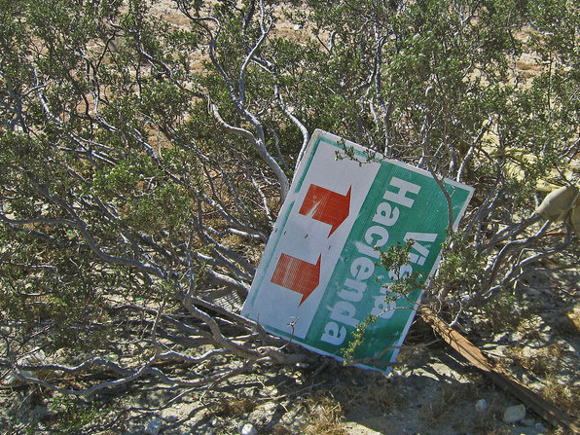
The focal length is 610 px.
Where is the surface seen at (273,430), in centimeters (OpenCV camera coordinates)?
(-14, 205, 612)

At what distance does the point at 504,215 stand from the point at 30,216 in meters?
5.70

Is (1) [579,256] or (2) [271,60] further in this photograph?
(2) [271,60]

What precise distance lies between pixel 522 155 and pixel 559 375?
2.65 meters

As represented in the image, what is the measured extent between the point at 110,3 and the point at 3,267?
13.6 feet

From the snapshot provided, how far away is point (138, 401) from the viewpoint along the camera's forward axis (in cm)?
670

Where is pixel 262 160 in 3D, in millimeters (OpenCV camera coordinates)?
(-374, -807, 8440)

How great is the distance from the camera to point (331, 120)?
21.7 ft

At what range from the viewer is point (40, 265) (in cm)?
724

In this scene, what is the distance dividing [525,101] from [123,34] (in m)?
5.83

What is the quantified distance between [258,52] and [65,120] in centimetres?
299

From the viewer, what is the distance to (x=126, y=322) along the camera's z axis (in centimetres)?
750

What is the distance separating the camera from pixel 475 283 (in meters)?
6.29

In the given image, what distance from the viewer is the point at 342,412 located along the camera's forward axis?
20.5 ft

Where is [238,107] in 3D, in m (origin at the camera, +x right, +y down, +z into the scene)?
(-0.59, -1.28, 7.02)

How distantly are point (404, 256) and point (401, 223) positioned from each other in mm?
835

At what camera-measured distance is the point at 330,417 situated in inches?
243

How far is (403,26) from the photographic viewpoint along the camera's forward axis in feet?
23.2

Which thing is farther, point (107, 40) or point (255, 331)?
point (107, 40)

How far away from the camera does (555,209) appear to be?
6.01m

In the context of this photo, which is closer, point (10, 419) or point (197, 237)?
point (10, 419)
